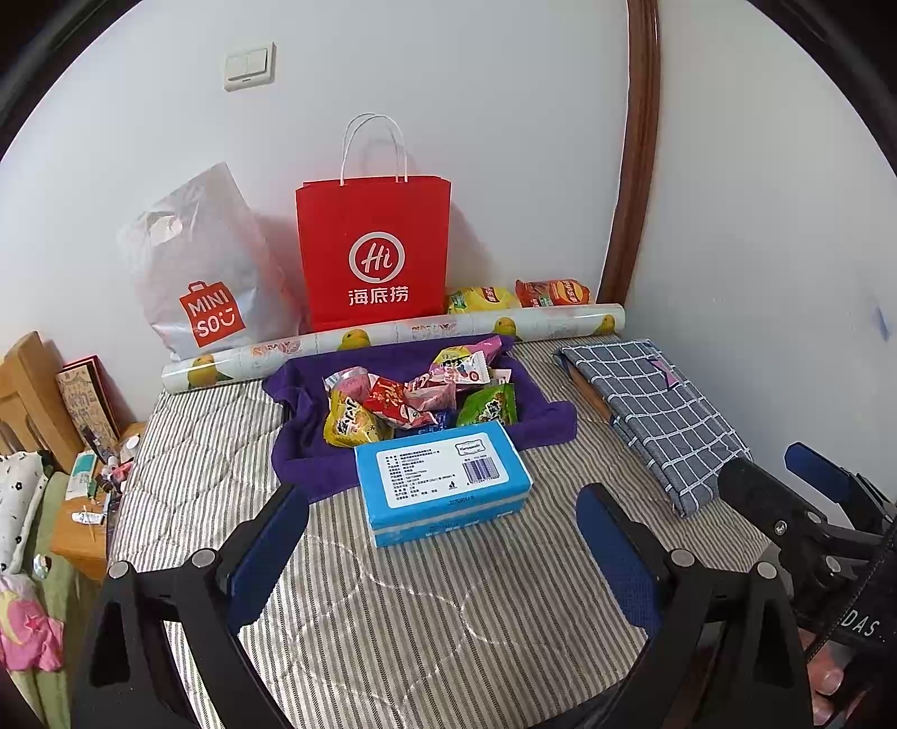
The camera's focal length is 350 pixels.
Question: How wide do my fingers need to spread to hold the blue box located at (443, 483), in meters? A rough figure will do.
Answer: 0.10

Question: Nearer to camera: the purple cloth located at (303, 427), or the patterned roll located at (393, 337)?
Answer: purple cloth

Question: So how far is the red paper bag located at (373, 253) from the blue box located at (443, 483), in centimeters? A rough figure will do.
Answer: 36

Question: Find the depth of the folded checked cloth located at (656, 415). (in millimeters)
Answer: 443

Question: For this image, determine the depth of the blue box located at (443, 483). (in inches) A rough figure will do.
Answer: 12

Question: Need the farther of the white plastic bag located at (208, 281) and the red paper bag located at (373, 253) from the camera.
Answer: red paper bag

